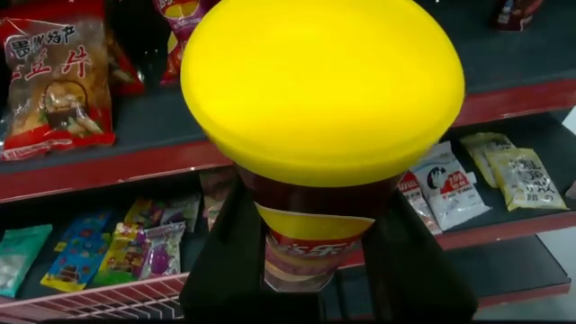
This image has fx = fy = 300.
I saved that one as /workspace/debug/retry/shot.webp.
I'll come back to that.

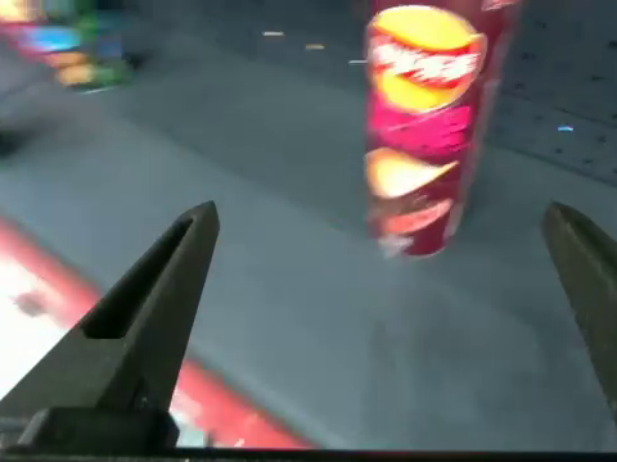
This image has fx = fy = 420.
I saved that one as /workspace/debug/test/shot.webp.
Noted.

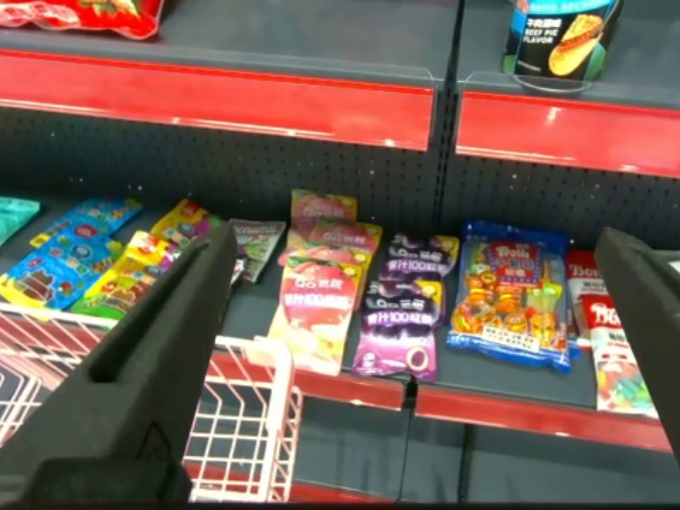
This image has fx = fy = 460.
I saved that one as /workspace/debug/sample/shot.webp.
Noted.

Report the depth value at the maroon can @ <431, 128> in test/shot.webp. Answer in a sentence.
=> The maroon can @ <431, 128> in test/shot.webp lies at roughly 0.21 m from the camera.
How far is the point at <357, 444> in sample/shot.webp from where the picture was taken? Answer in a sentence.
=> The camera is separated from the point at <357, 444> in sample/shot.webp by 0.90 m.
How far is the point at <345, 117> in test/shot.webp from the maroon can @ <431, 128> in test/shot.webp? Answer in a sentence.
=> The point at <345, 117> in test/shot.webp and the maroon can @ <431, 128> in test/shot.webp are 0.22 m apart.
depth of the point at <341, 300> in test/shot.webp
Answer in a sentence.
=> The depth of the point at <341, 300> in test/shot.webp is 0.30 m.
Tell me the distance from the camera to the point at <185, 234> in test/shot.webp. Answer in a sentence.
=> The depth of the point at <185, 234> in test/shot.webp is 0.11 m.
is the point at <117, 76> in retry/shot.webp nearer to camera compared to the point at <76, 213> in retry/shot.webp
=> yes
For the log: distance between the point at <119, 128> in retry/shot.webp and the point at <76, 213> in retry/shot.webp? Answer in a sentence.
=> A straight line from the point at <119, 128> in retry/shot.webp to the point at <76, 213> in retry/shot.webp would be 0.58 m long.
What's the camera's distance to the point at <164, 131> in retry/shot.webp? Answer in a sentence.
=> The point at <164, 131> in retry/shot.webp has a depth from the camera of 0.42 m.
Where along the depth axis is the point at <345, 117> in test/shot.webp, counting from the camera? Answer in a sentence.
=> The estimated depth of the point at <345, 117> in test/shot.webp from the camera is 0.42 m.
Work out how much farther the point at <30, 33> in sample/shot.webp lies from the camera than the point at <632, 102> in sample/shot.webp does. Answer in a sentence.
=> Along the optical axis, the point at <30, 33> in sample/shot.webp is offset behind the point at <632, 102> in sample/shot.webp by 0.12 m.
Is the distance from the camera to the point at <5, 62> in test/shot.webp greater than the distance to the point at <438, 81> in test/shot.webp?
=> yes
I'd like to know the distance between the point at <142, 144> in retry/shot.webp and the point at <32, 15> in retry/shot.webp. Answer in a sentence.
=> A string stretched from the point at <142, 144> in retry/shot.webp to the point at <32, 15> in retry/shot.webp would measure 0.28 m.
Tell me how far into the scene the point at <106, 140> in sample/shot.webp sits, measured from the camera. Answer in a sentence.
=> From the lens, the point at <106, 140> in sample/shot.webp is about 0.78 m away.
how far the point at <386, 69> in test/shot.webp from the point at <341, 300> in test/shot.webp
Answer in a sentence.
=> A straight line from the point at <386, 69> in test/shot.webp to the point at <341, 300> in test/shot.webp would be 0.16 m long.
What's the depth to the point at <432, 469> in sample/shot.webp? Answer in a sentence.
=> Along the camera's viewing axis, the point at <432, 469> in sample/shot.webp is 0.86 m out.
